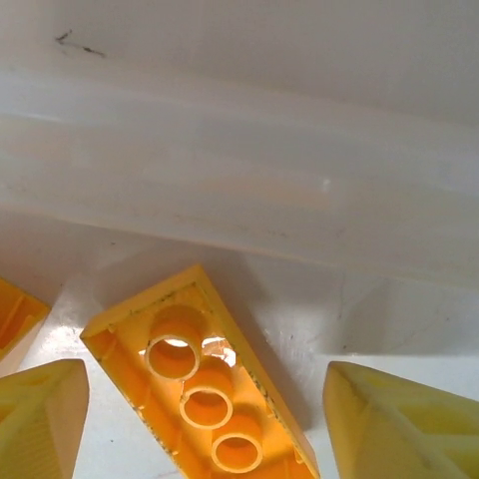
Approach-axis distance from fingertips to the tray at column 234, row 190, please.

0.017 meters

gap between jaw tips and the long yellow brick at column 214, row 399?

0.009 meters

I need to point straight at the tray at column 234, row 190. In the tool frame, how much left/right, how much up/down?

0.006 meters to the right / 0.042 meters up

